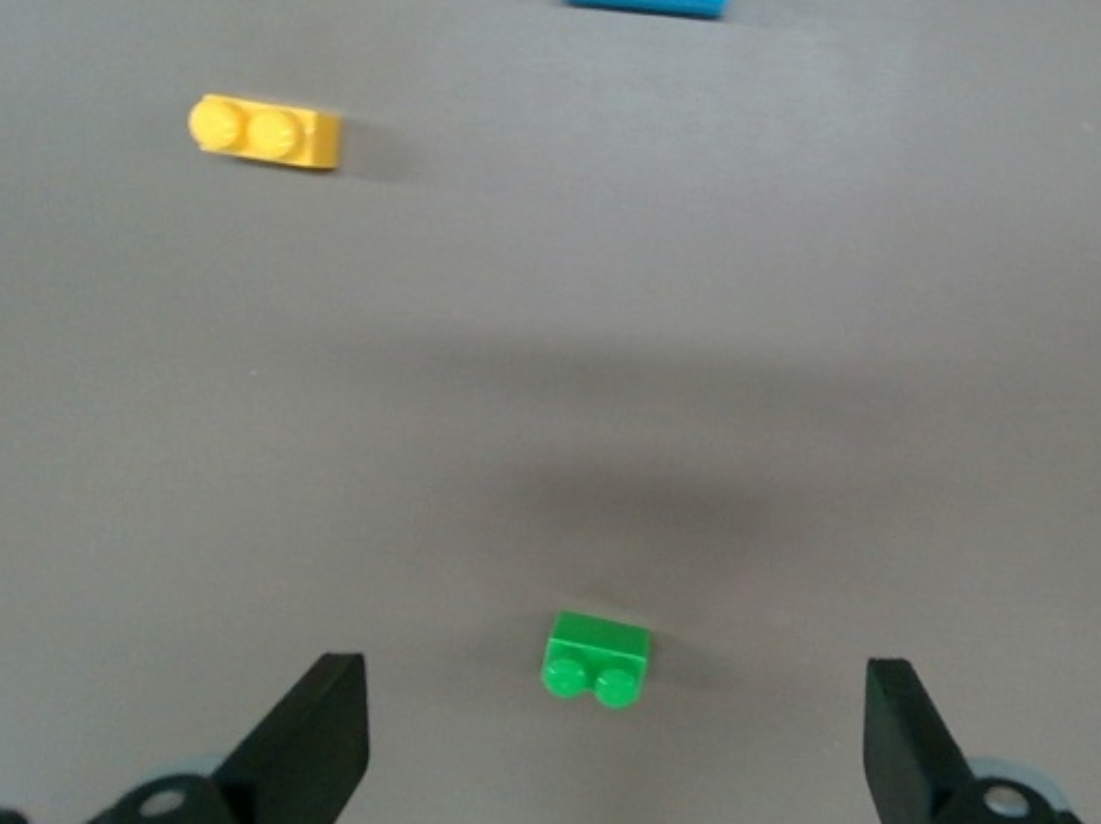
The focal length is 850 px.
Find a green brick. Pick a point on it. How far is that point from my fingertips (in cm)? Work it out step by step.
Where the fingertips would meet: at (620, 675), depth ~ 16.4 cm
Green brick: at (596, 657), depth ~ 52.5 cm
Forward = object depth - fingertip depth = 52.5 - 16.4 = 36.1 cm
Right of the fingertips ~ -3.8 cm
Down from the fingertips ~ 12.5 cm
Straight-line distance = sqrt(forward**2 + right**2 + down**2) = sqrt(36.1**2 + (-3.8)**2 + 12.5**2) = 38.4 cm
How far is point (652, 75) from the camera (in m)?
0.500
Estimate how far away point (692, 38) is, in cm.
49.6
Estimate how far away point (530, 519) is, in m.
0.552
